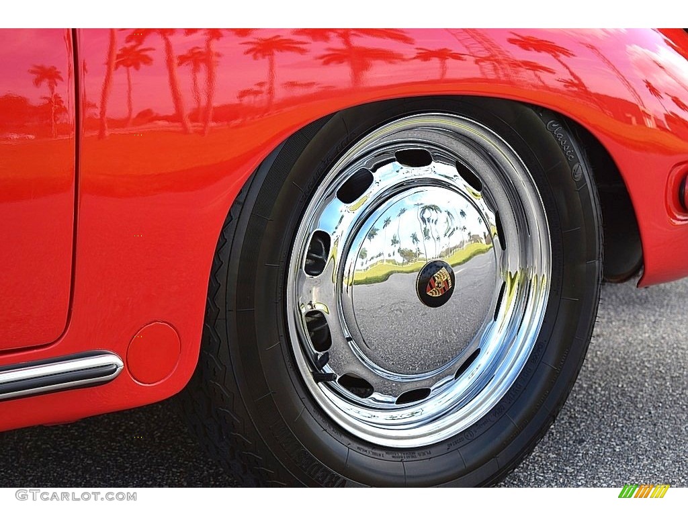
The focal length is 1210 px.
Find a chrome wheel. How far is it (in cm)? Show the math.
Position in the image: (418, 281)
Edge pixels: (379, 443), (457, 116)
Apparent size = √((457 − 379)² + (443 − 116)²) = 336 px
True size ≈ 41.1 cm
Depth = focal length × true size ÷ apparent size = 1210 × 41.1 ÷ 336 = 148.0 cm
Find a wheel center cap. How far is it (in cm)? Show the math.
Position in the image: (435, 283)
Edge pixels: (430, 307), (441, 260)
Apparent size = √((441 − 430)² + (307 − 260)²) = 48 px
True size ≈ 5.8 cm
Depth = focal length × true size ÷ apparent size = 1210 × 5.8 ÷ 48 = 146.2 cm
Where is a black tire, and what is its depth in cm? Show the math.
Position in the image: (261, 352)
Edge pixels: (192, 424), (594, 197)
Apparent size = √((594 − 192)² + (424 − 197)²) = 462 px
True size ≈ 52.9 cm
Depth = focal length × true size ÷ apparent size = 1210 × 52.9 ÷ 462 = 138.5 cm
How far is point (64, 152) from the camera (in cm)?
117.2
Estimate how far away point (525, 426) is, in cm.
153.3
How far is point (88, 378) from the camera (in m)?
1.236
